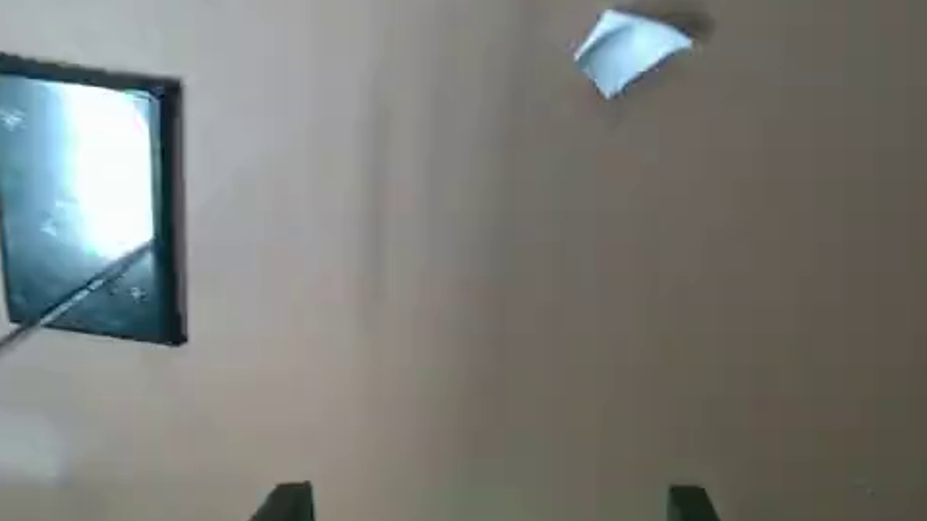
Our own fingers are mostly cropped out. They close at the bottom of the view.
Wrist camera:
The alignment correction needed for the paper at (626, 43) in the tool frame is 7 cm to the right and 15 cm up.
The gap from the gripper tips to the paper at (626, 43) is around 40 cm.
